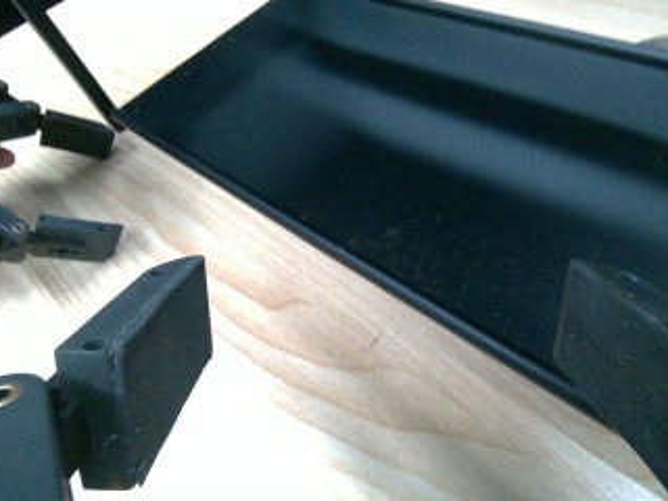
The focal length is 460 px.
Relative to the camera, point column 228, row 67 is deeper than point column 493, row 142 by 8.5 centimeters.
Seen from the camera, point column 211, row 40 lies at a depth of 35.0 centimeters.
The picture puts point column 581, row 349 at a depth of 9.0 centimeters.
Measured from the camera, point column 232, row 211 is 24.2 centimeters away.
When point column 516, row 132 and point column 63, row 213 are compared by camera distance, the farther is point column 63, row 213.
